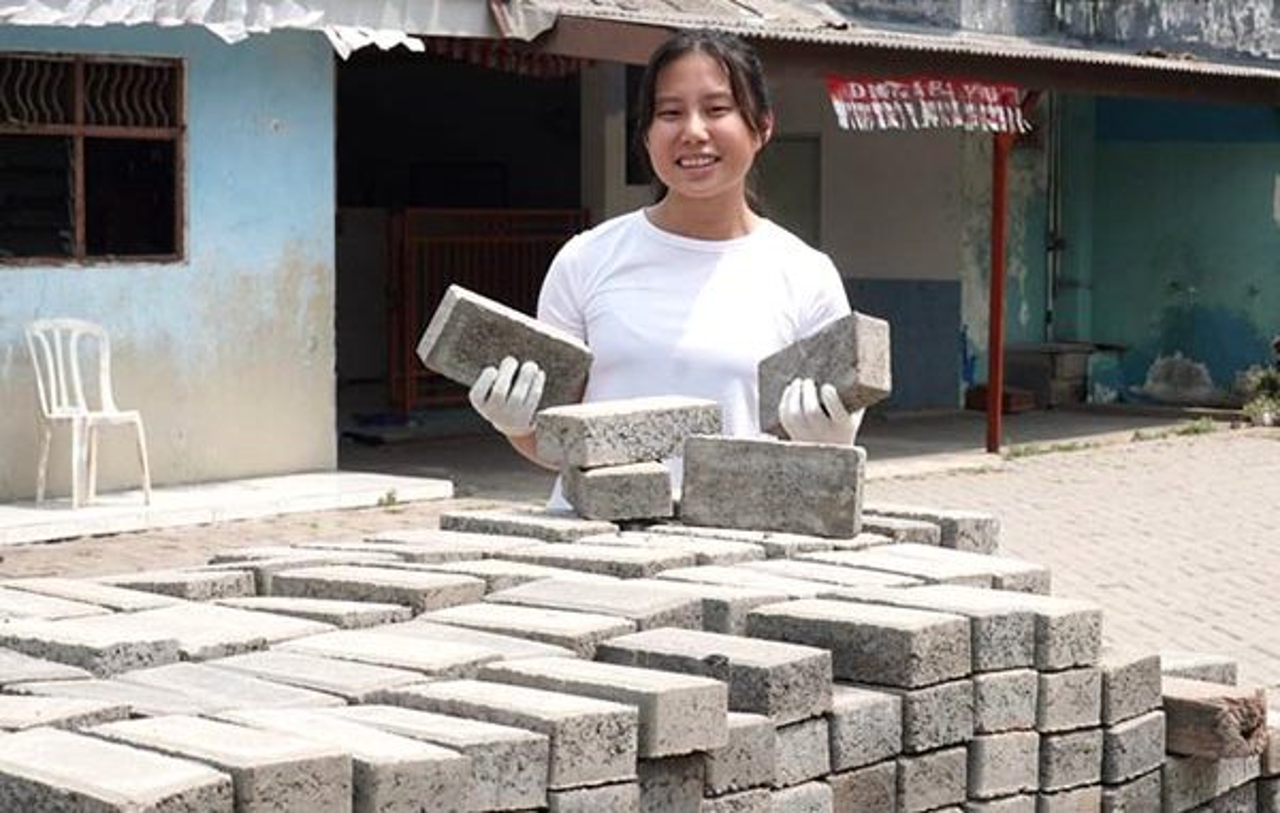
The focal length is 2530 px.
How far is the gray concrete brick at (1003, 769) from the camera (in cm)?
515.6
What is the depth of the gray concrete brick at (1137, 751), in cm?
546.9
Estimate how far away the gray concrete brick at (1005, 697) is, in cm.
512.9
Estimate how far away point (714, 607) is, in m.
5.078
